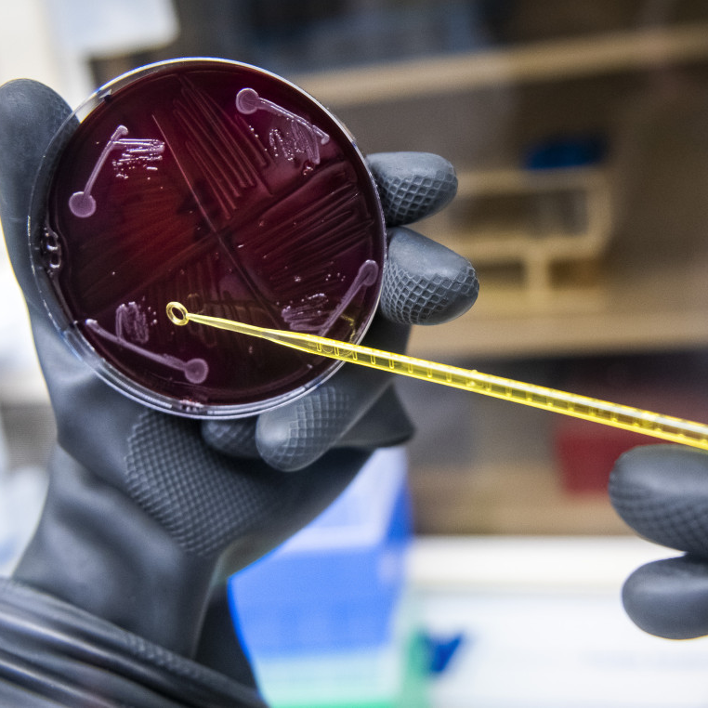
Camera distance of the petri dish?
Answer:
That's 20.7 centimeters.
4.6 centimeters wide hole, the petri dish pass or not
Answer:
No
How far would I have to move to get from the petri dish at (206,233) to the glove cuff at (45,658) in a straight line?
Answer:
Roughly 10.9 centimeters.
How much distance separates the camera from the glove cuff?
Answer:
The camera is 20.2 centimeters from the glove cuff.
